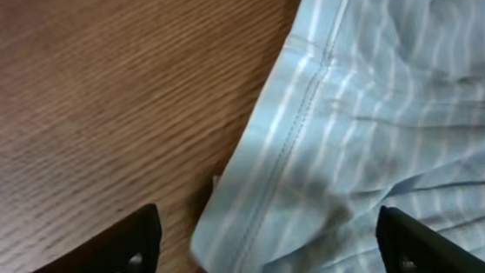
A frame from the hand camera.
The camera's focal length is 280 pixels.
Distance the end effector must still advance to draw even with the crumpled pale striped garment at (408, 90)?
6.0 centimetres
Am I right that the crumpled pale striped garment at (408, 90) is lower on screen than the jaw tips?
no
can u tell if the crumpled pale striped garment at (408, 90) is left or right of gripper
right
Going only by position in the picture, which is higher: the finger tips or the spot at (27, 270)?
the finger tips
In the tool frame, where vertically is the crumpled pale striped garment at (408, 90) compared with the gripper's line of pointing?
up: 2.4 centimetres
